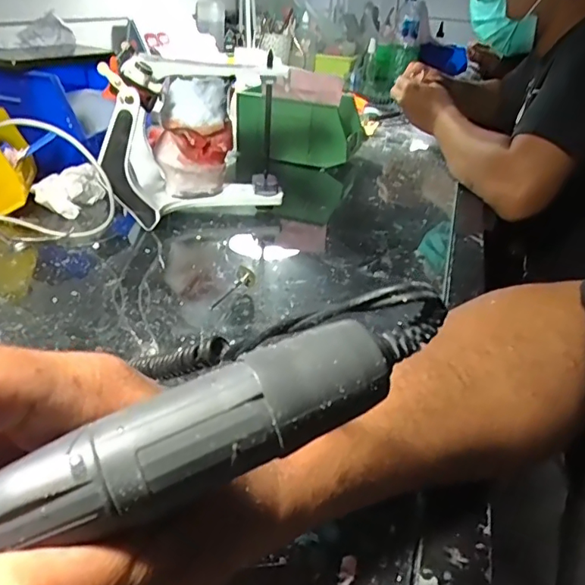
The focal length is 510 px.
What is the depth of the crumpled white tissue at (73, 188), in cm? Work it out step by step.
Endpoints: (36, 203), (94, 168)
Actual size ≈ 6.9 cm
Size in pixels = √((94 - 36)² + (203 - 168)²) = 68 px
Depth = focal length · actual size / size in pixels = 510 · 6.9 / 68 = 51.8 cm
